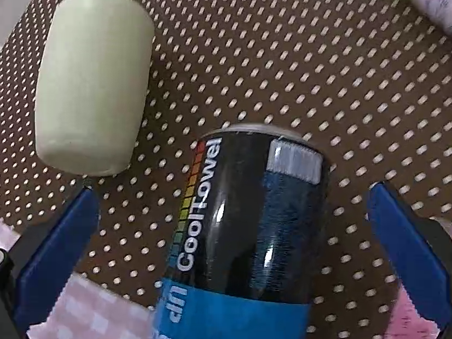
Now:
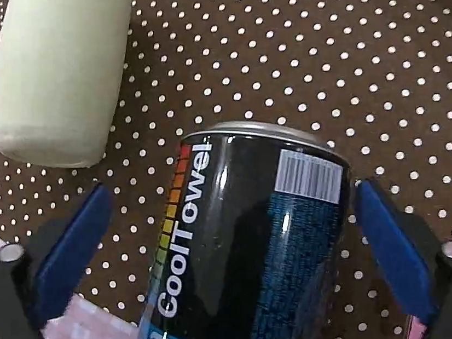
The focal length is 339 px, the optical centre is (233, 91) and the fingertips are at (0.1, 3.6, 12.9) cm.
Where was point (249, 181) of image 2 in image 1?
[248, 165]
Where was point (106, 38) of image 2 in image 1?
[134, 66]
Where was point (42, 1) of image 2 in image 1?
[80, 34]
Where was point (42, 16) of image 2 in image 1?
[80, 44]
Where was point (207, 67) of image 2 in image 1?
[218, 91]
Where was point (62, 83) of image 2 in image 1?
[98, 101]
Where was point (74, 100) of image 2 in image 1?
[108, 116]
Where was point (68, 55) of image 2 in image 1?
[103, 78]
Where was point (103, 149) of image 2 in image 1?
[128, 160]
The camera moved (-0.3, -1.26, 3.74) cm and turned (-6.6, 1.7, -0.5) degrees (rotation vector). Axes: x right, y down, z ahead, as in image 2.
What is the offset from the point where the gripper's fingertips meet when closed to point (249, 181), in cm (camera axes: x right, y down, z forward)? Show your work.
Same point in image 1: (248, 165)
Lens distortion: small
With the camera's turn undone = (248, 165) rotated by (6.6, -1.7, 0.5) degrees = (237, 125)
Shift in y = 125 − 181 = -56 px
Pixels from centre = 125 − 91 = 34 px
Depth = (focal length × move down − pixels from centre × move ahead) / shift = (339 × (-1.26) − 34 × 3.74) / (-56) = (-427.14 − 127.16) / (-56) = -554.3 / (-56) = 9.9 cm
Right of the camera = (x − centre x) × depth / focal length = (249 − 233) × 9.9 / 339 = 0.5 cm
Down from the camera = (y − centre y) × depth / focal length = (181 − 91) × 9.9 / 339 = 2.6 cm
Offset = (right, down, depth) − fingertips = (0.5, 2.6, 9.9) − (0.1, 3.6, 12.9) = (0.4, -1.0, -3.0) cm
Between the fingers? maybe
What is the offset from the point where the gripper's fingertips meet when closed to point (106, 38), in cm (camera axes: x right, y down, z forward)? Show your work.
Same point in image 1: (134, 66)
Lens distortion: too large to triangulate
Depth by eye ≈ 16.5 cm
Right of the camera ≈ -6.5 cm
Down from the camera ≈ -2.7 cm
Offset = (right, down, depth) − fingertips = (-6.5, -2.7, 16.5) − (0.1, 3.6, 12.9) = (-6.6, -6.3, 3.6) cm
Between the fingers? no
